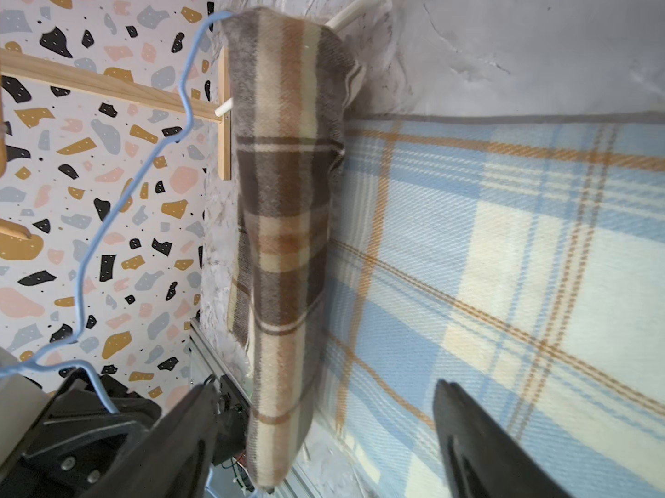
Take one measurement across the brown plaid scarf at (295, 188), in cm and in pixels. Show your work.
Real size ≈ 33.5 cm
Opposite edges: (292, 17), (300, 446)
Size in the image = √((300 - 292)² + (446 - 17)²) = 429 px
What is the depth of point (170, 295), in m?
0.71
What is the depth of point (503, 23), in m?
0.21
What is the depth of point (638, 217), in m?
0.15
